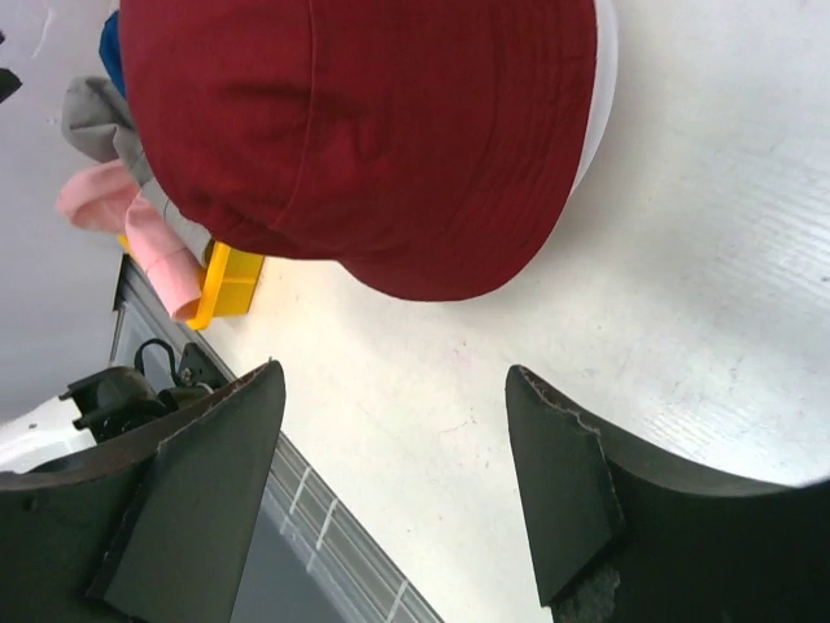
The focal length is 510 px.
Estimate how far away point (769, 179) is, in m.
0.26
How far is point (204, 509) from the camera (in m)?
0.09
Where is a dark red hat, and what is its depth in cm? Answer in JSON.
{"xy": [393, 139], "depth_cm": 19.2}
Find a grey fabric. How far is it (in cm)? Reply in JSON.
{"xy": [96, 122], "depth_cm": 47.0}
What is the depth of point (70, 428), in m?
0.47
